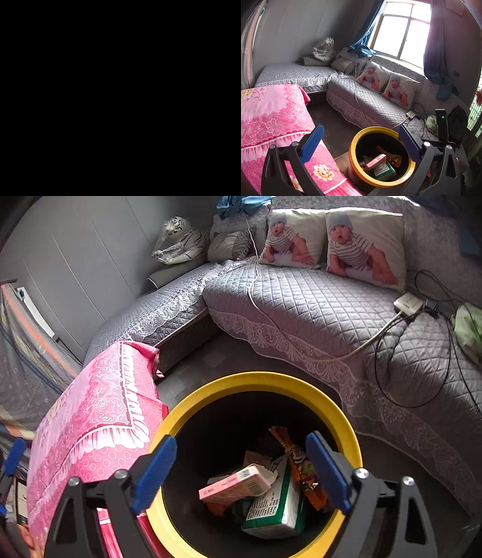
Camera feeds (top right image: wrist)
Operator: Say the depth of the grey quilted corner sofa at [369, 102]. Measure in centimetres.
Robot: 81.6
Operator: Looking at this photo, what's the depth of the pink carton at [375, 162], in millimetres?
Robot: 283
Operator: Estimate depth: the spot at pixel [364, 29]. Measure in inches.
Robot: 57.7
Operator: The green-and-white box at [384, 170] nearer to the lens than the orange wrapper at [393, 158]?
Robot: Yes
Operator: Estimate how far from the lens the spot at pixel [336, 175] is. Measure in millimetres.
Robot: 165
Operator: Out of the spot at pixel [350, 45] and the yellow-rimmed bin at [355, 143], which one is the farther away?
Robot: spot at pixel [350, 45]
